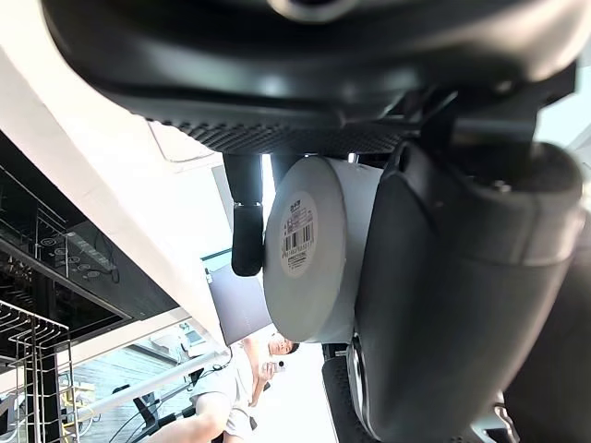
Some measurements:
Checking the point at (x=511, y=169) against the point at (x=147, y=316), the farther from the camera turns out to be the point at (x=147, y=316).
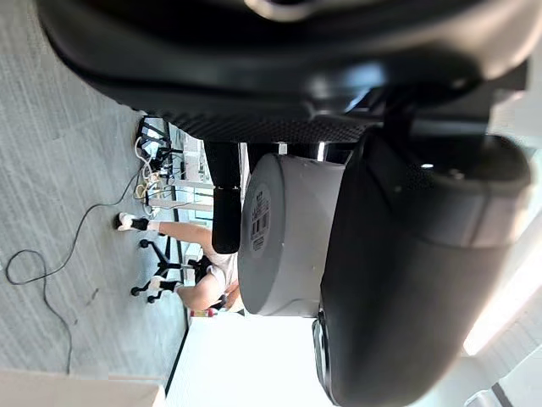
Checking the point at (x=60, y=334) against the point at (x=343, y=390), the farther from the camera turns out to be the point at (x=60, y=334).
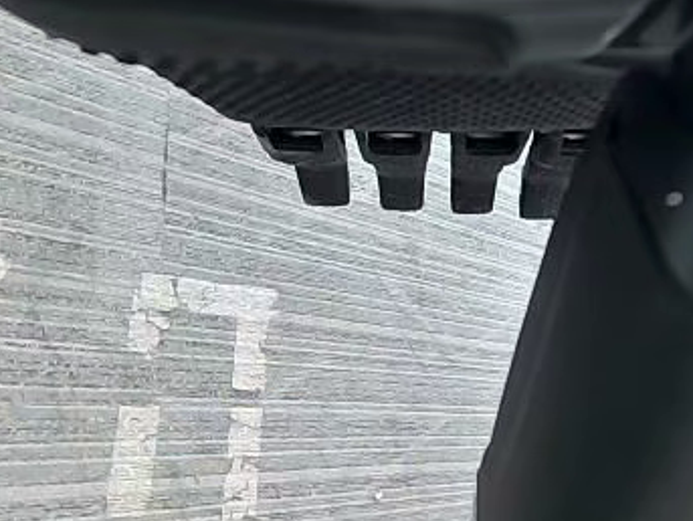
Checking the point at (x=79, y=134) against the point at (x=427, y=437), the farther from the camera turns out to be the point at (x=427, y=437).
